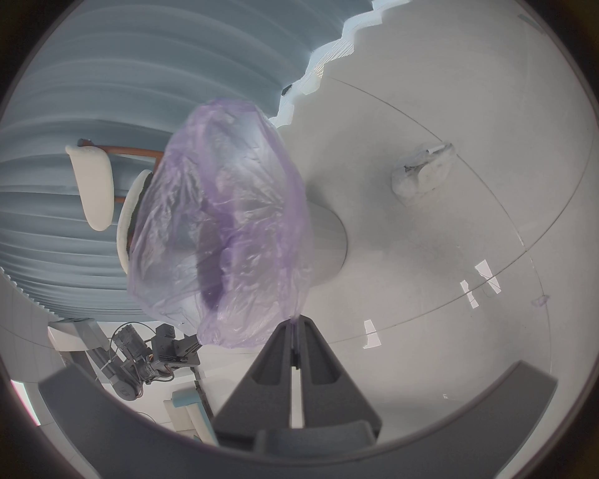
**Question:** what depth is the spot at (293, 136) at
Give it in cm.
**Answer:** roughly 47.3 cm

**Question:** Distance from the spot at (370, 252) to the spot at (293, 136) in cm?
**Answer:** roughly 43.4 cm

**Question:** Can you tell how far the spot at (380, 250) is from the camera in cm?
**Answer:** roughly 27.9 cm

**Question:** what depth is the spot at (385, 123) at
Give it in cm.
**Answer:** roughly 27.2 cm

